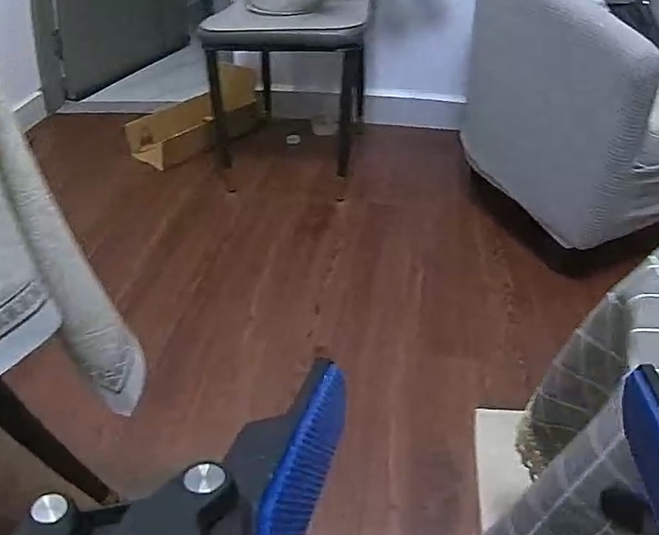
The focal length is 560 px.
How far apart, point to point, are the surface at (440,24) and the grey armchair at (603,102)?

That's roughly 837 millimetres.

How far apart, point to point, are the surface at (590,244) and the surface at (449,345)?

That's roughly 352 millimetres.

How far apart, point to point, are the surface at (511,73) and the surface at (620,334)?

That's roughly 860 millimetres.

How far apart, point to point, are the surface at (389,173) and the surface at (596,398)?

That's roughly 1159 millimetres.

